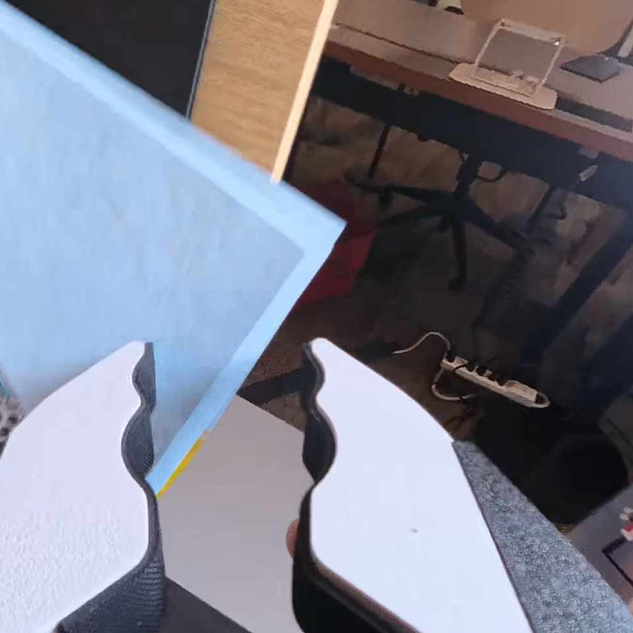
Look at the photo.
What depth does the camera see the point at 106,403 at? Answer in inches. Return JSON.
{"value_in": 3.8}
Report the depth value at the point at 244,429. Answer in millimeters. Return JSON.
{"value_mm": 377}
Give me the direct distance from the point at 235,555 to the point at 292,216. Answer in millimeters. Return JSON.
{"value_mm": 244}
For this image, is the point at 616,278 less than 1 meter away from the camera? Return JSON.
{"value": false}
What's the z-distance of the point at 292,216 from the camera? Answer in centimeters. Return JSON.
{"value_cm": 13.3}
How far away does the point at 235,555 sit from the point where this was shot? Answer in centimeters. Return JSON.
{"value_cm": 30.0}
